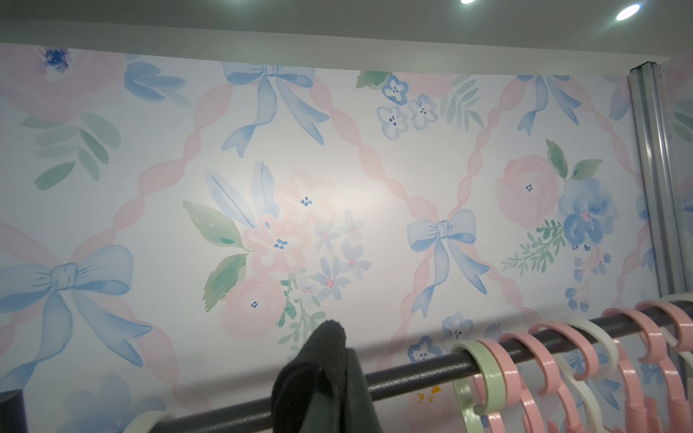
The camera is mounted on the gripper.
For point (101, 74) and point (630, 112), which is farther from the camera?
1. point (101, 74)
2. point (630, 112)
2
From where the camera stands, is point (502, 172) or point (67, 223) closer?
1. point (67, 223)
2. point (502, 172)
1
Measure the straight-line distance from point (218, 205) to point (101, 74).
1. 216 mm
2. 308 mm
1
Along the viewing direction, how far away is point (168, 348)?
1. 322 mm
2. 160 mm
1
